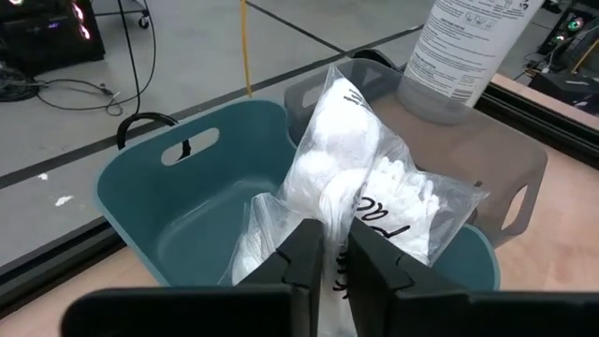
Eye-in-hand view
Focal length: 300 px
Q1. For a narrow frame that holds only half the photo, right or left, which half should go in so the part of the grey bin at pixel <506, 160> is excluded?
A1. Left

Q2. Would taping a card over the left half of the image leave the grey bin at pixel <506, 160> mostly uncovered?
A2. Yes

